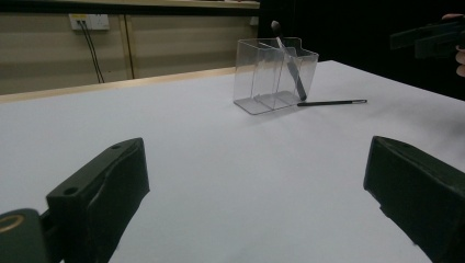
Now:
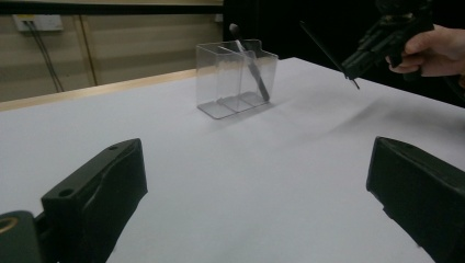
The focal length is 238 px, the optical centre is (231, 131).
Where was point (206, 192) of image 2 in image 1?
[242, 182]
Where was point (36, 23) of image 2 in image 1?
[87, 23]
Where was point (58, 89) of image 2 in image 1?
[100, 82]
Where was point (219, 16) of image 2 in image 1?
[255, 20]
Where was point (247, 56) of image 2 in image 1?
[287, 53]
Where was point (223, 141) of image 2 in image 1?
[259, 136]
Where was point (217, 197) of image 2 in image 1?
[253, 188]
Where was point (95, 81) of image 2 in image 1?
[133, 77]
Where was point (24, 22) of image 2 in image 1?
[78, 21]
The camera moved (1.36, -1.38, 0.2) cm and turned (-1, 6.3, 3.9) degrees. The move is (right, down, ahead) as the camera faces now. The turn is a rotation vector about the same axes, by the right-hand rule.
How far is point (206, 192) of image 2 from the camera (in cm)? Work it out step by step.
Match in image 1: (242, 182)
Lens distortion: small
Without the rotation = (242, 182) rotated by (1, -6.3, -3.9) degrees = (219, 178)
Disparity in y = 178 − 192 = -14 px
Pixels from centre = 178 − 131 = 47 px
Depth = (focal length × move down − pixels from centre × move ahead) ÷ disparity = (238 × (-1.38) − 47 × 0.2) ÷ (-14) = (-328.44 − 9.4) ÷ (-14) = -337.84 ÷ (-14) = 24.1 cm
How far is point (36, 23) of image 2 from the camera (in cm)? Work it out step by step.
Match in image 1: (87, 23)
Lens distortion: small
Without the rotation = (87, 23) rotated by (1, -6.3, -3.9) degrees = (39, 21)
Disparity in x = 39 − 36 = 3 px, too small to triangulate
Estimated depth ≈ 108.2 cm
